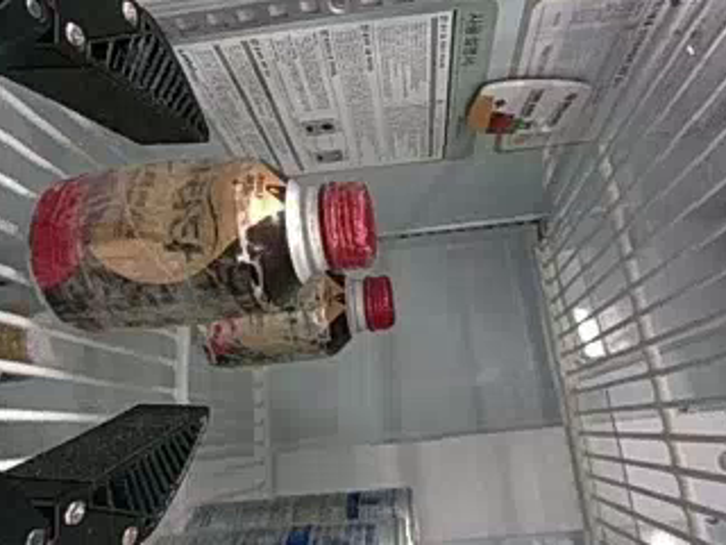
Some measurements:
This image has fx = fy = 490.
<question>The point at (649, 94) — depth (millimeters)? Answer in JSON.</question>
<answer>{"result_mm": 248}</answer>
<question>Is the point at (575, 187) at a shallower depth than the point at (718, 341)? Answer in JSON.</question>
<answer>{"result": true}</answer>
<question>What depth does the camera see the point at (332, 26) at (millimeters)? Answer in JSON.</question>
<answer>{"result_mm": 233}</answer>
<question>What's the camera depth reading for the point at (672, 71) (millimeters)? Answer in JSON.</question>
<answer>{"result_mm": 229}</answer>
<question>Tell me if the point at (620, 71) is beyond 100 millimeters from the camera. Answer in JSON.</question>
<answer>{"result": true}</answer>
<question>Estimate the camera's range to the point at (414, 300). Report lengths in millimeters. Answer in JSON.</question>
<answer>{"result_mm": 492}</answer>
